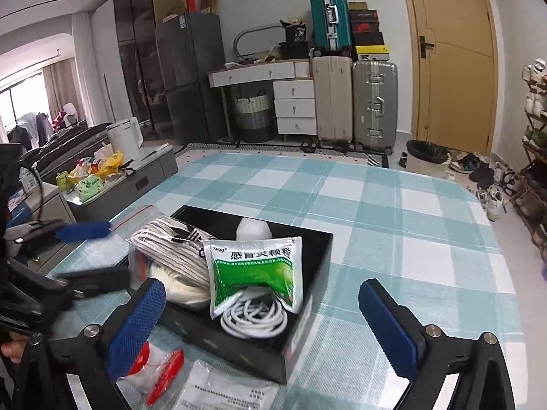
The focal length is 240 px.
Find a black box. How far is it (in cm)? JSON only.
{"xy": [290, 349], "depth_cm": 13.2}
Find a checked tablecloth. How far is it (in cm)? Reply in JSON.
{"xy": [405, 219], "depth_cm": 31.6}
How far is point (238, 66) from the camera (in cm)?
174.0
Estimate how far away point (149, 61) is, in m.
2.079
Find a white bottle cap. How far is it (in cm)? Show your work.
Pixel: (254, 229)
Edge pixels: (236, 229), (269, 229)
Size in the image = 269 - 236 = 33 px
Actual size ≈ 2.9 cm
Distance from the camera = focal length × actual size / size in the image = 240 × 2.9 / 33 = 21.1 cm
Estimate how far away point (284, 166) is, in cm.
51.2
